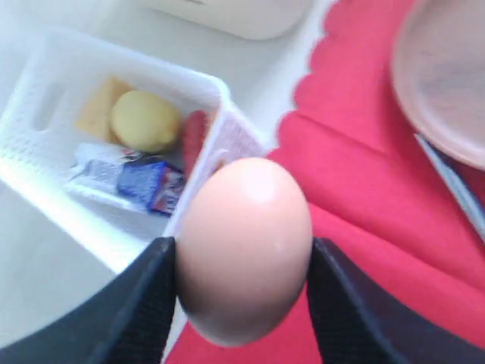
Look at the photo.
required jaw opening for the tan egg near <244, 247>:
1.5 inches
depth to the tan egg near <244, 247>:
3.9 inches
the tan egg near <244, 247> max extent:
2.2 inches
